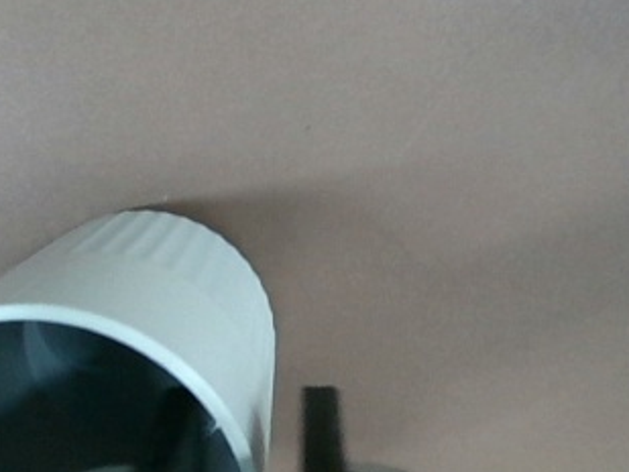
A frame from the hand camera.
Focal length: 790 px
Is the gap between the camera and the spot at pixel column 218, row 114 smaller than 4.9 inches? No.
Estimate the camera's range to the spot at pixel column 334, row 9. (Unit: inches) 8.4
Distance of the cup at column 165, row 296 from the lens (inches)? 6.3
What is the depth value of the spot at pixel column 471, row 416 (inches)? 9.4
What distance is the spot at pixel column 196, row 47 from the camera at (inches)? 8.5
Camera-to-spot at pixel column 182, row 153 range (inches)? 8.8
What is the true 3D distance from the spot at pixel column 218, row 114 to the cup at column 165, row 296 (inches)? 2.9
